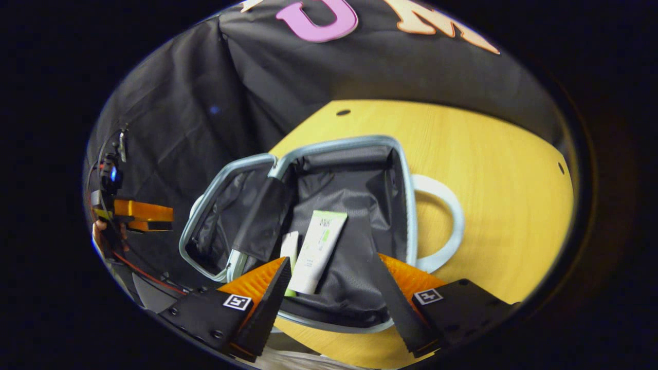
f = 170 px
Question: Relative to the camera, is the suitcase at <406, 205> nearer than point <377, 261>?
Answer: no

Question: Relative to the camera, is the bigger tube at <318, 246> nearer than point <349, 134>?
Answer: yes

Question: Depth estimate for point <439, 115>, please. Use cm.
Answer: About 39.6 cm.

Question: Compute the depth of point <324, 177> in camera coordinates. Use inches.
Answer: Close to 13.4 in.

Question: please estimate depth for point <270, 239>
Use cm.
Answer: Depth: 23.9 cm.

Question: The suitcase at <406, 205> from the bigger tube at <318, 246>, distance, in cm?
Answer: That's roughly 13.7 cm.

